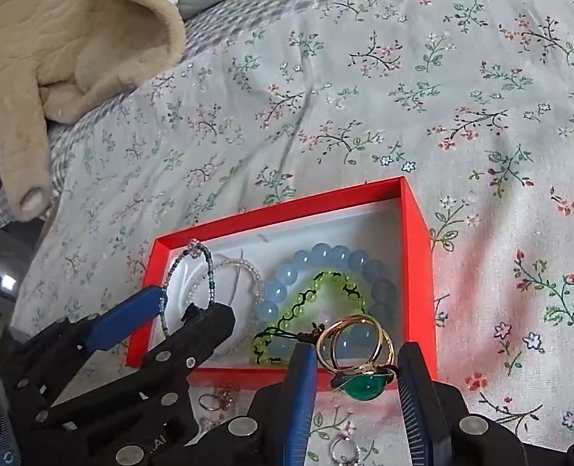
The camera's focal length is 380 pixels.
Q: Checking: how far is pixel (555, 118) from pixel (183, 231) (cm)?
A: 26
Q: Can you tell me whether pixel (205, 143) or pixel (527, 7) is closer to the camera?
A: pixel (527, 7)
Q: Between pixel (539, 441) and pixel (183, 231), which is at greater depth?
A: pixel (183, 231)
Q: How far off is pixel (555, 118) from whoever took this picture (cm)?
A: 20
